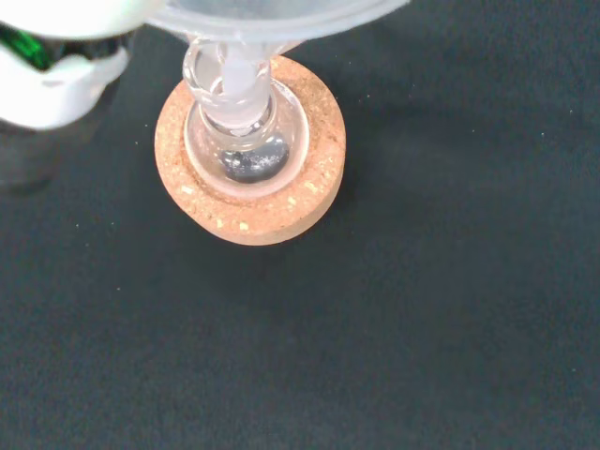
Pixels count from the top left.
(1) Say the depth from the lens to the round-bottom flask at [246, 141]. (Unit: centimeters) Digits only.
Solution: 21.6
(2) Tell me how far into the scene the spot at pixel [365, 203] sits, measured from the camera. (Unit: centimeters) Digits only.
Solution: 25.4
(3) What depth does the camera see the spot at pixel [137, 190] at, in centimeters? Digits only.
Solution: 25.9
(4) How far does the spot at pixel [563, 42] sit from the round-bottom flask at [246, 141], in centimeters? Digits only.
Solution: 15.9
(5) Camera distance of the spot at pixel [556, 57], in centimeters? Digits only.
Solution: 26.5
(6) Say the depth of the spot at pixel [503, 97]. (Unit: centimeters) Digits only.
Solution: 26.2
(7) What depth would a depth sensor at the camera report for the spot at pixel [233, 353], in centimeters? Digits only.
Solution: 24.2
